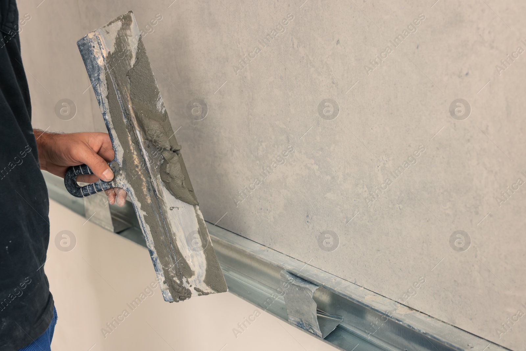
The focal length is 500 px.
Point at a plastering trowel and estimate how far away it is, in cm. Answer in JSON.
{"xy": [148, 162], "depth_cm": 68.8}
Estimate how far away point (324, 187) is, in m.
0.672
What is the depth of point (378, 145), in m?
0.605
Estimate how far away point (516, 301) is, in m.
0.541
